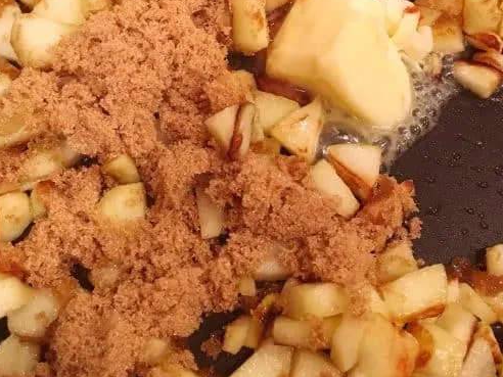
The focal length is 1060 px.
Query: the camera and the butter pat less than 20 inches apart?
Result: Yes
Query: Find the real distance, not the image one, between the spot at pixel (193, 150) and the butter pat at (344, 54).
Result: 2.0 inches or so.
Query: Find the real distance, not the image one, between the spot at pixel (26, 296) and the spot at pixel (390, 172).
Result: Estimated: 4.4 inches.
